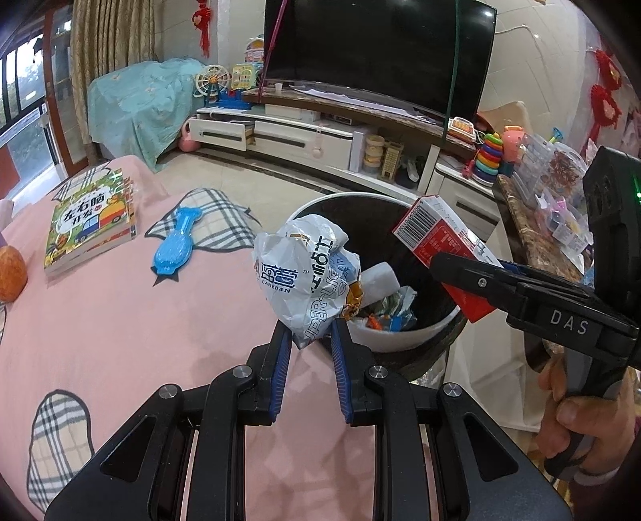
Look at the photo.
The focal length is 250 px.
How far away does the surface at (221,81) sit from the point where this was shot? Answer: 51.0 inches.
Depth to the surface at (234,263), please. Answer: 9.7 inches.
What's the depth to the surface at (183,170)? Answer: 54.0 inches.
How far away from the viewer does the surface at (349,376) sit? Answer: 3.1 inches.
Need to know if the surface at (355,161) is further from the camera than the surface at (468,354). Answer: Yep.
